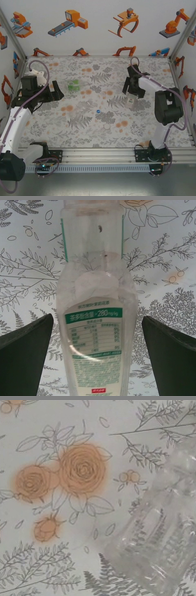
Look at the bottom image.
1. Please tell me the depth of the spot at pixel (22, 495) as seen from the camera. In millimeters, please. Tell me briefly.
Estimated at 308 millimetres.
2. Estimate how far from the lens the spot at pixel (158, 495) is. In millimeters, please. Tell me briefly.
Roughly 346 millimetres.
3. depth of the spot at pixel (183, 554)
In millimeters, please. Tell me briefly.
I'd say 342 millimetres.
4. Has the spot at pixel (68, 414) got more than 700 millimetres of space between it and the camera?
nope
5. Measure the straight-line distance from the spot at pixel (158, 495) to the spot at pixel (185, 522). In millimeters, please. Tell me briefly.
Best guess: 35 millimetres.
